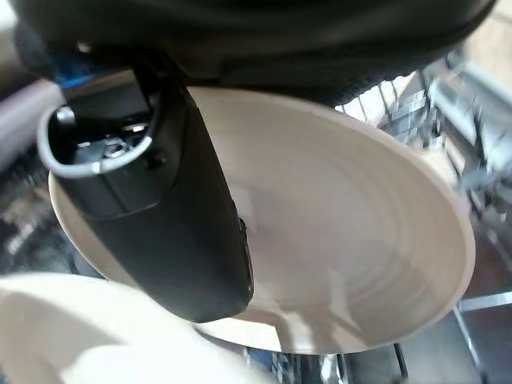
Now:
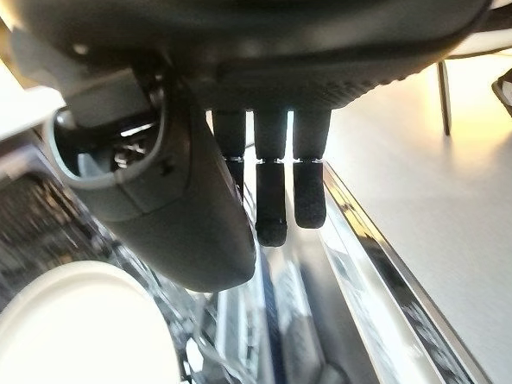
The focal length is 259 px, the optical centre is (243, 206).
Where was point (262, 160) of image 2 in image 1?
moved
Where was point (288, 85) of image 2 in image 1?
on the gripper
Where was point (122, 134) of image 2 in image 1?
moved
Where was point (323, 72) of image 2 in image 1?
on the gripper
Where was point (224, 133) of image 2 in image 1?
moved
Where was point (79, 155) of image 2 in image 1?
moved
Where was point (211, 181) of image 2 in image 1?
on the gripper
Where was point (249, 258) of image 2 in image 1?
on the gripper
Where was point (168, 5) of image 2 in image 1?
on the gripper
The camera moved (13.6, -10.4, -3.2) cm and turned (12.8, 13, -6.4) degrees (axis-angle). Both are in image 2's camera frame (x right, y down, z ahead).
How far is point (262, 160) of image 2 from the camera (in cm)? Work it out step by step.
In image 1: it moved, so can't triangulate
Estimated depth ≈ 13.6 cm
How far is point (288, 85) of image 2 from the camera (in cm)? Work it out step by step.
In image 1: it moves with the camera, so can't triangulate
Estimated depth ≈ 6.4 cm
